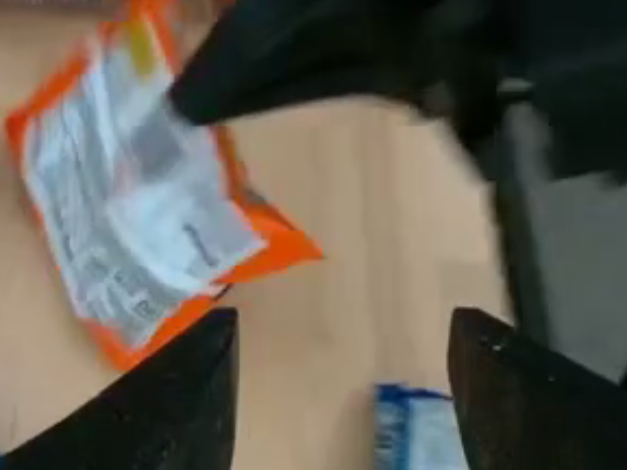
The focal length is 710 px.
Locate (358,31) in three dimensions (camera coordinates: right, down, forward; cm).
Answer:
(1.2, -5.9, 20.2)

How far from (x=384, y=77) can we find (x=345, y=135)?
21.0cm

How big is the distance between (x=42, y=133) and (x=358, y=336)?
0.624 ft

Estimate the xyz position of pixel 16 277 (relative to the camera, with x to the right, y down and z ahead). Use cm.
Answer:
(-13.7, 1.9, 31.7)

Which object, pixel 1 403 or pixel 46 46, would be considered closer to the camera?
pixel 1 403

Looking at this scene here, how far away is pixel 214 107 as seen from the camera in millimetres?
219

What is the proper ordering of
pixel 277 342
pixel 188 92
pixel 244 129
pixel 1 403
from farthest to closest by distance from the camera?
pixel 244 129, pixel 277 342, pixel 1 403, pixel 188 92

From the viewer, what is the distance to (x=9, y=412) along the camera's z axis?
0.969 ft

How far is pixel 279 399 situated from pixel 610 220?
4.986ft

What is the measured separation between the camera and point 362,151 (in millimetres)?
430

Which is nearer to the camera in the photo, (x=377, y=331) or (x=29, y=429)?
(x=29, y=429)

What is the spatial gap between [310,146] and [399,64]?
20.3cm

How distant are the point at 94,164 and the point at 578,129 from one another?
0.573ft

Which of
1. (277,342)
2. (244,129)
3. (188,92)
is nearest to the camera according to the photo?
(188,92)

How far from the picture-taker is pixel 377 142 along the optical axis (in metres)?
0.437

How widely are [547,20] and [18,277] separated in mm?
254

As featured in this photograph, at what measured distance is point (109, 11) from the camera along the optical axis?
15.29 inches

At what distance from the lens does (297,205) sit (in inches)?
15.54

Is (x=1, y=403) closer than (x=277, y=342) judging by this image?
Yes

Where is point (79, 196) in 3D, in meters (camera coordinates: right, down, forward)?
(-0.093, -0.015, 0.274)

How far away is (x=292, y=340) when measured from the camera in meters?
0.362

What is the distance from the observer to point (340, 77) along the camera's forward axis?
22.0cm

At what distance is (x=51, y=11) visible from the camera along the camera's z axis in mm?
378
